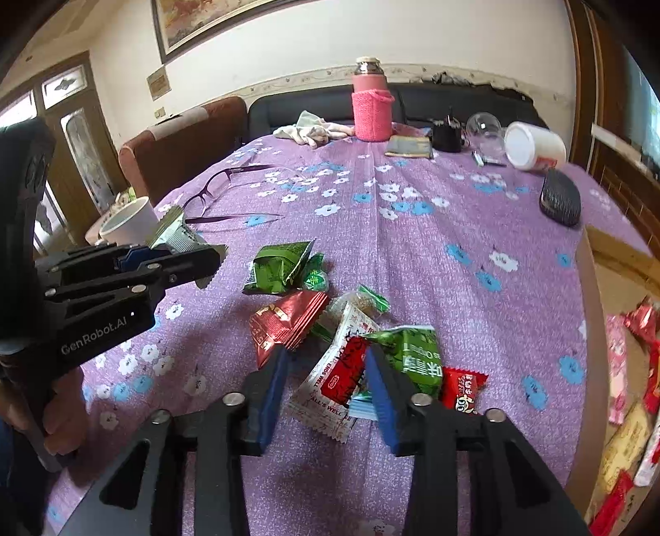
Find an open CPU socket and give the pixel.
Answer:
This photo doesn't show any open CPU socket.
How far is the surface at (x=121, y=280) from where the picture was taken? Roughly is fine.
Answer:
3 inches.
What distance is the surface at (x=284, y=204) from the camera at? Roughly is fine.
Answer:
12 inches.
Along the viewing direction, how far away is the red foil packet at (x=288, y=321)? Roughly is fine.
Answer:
5 inches.
